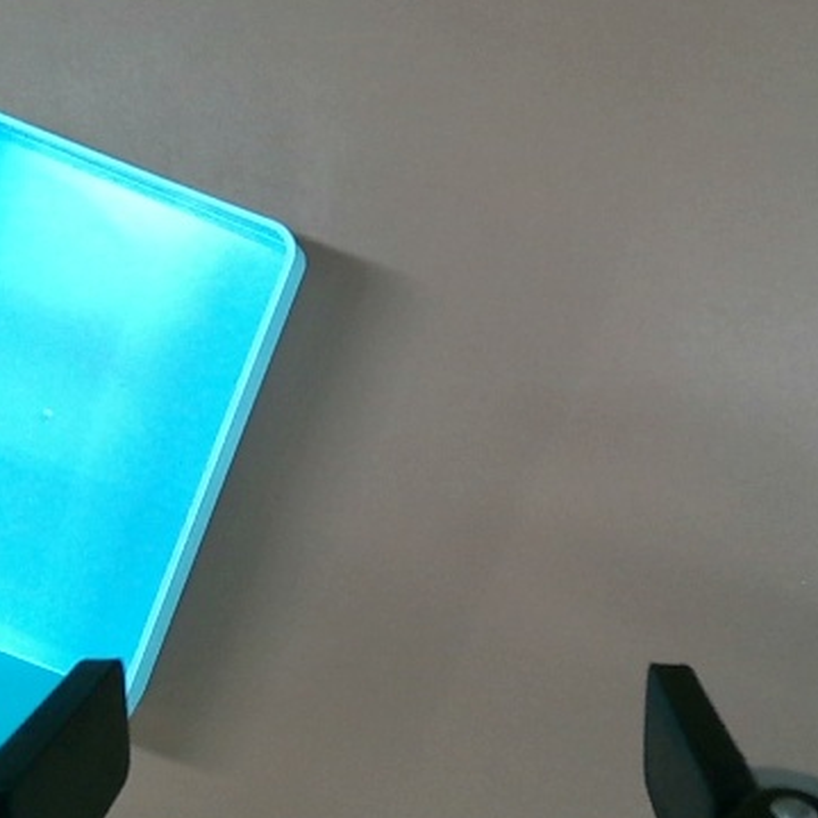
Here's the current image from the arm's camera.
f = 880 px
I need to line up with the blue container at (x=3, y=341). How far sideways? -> 251 millimeters left
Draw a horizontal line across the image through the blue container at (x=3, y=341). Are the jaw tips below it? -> yes
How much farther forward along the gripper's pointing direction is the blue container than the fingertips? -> 362 millimeters
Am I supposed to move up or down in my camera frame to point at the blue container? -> up
